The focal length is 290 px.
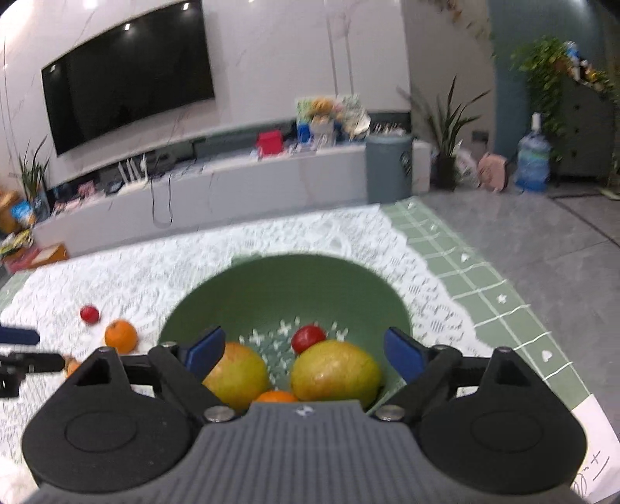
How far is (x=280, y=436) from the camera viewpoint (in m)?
0.046

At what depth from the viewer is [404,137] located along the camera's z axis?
4.209 ft

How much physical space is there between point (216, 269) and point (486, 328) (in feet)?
1.260

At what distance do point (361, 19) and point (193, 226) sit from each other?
5.402 ft

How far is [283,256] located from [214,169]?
4.548 ft

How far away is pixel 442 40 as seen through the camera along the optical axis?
136.1 centimetres

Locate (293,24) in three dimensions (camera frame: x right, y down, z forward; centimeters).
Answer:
(-7.0, -138.4, 128.0)

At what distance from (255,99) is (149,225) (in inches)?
38.75

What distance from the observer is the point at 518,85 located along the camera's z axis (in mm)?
1506

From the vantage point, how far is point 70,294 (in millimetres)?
423

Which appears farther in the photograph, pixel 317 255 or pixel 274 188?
pixel 274 188

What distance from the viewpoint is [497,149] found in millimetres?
1813

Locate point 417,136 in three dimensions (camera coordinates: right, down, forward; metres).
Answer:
(0.746, -0.832, 1.715)

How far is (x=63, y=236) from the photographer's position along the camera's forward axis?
149.0 cm

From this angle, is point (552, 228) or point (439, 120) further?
point (439, 120)

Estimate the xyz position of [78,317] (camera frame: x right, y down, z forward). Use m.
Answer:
(-0.376, 0.093, 0.364)

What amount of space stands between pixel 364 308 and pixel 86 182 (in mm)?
2230

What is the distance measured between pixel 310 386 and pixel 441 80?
2.074 meters

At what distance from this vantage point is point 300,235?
1.630ft

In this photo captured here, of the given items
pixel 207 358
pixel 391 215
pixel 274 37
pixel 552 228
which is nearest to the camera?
pixel 207 358

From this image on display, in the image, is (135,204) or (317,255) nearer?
(317,255)

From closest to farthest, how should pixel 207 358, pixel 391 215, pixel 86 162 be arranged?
pixel 207 358 → pixel 391 215 → pixel 86 162

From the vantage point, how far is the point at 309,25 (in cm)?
129.4
